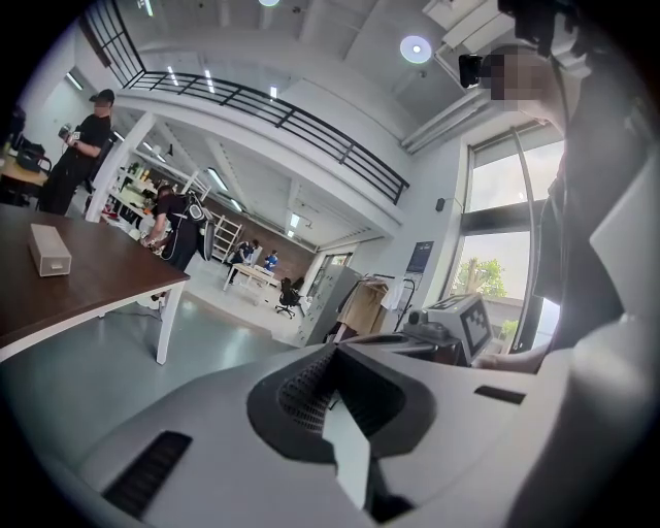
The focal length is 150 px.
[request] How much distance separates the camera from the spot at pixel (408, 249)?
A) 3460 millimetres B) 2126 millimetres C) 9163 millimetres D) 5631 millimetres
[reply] B)
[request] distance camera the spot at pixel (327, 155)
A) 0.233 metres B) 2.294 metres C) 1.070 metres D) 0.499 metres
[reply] B)
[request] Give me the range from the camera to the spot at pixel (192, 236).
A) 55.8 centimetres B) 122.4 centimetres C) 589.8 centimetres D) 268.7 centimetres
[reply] B)
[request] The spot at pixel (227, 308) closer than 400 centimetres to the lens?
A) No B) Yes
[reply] B)
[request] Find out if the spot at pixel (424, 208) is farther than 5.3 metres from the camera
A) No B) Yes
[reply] A)
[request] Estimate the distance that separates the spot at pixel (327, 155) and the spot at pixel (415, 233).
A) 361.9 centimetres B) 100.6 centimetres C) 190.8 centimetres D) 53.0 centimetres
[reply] C)
